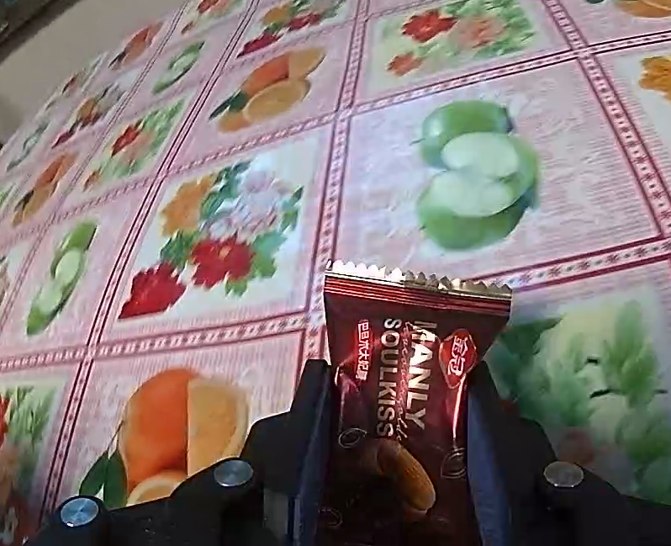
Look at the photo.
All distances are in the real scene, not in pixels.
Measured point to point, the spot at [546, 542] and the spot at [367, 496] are two inches apart.
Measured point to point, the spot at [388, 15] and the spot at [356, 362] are eleven inches apart.
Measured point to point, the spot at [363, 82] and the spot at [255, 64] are five inches apart.
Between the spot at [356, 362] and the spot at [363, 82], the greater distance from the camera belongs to the spot at [363, 82].
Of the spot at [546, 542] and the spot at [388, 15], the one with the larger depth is the spot at [388, 15].
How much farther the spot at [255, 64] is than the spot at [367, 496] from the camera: ten inches.
